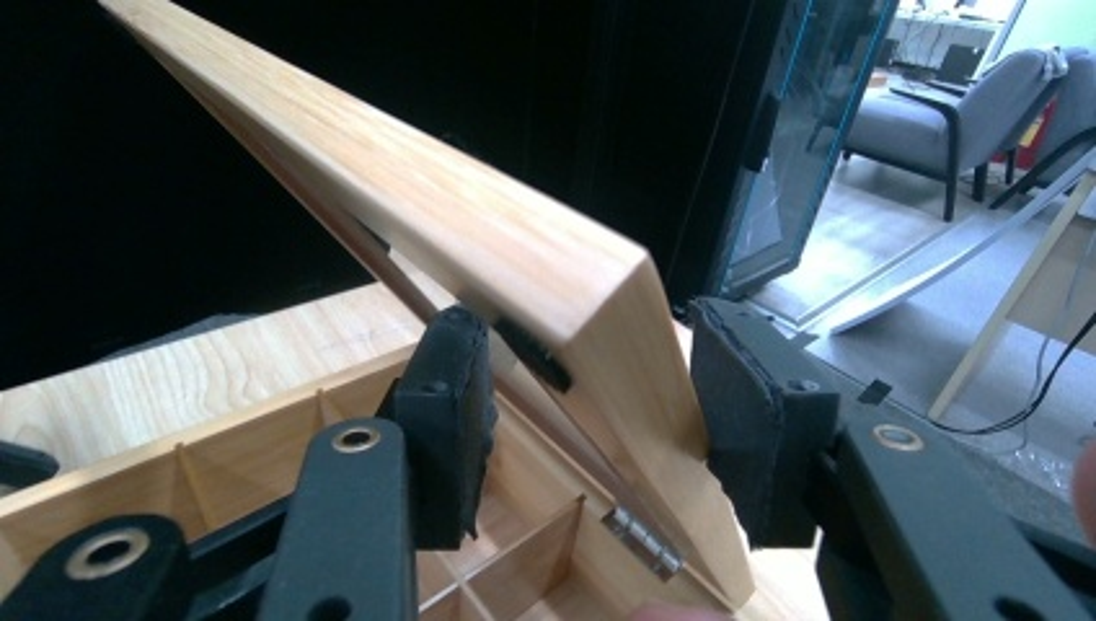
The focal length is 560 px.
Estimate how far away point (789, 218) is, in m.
1.969
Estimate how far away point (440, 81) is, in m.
1.229
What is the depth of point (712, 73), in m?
1.257
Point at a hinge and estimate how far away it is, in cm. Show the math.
Position in the image: (642, 539)
Edges: (609, 510), (677, 573)
Size in pixels = sqrt((677 - 609)**2 + (573 - 510)**2) = 93 px
Real size ~ 4.0 cm
Distance = focal length * real size / size in pixels = 560 * 4.0 / 93 = 24.1 cm
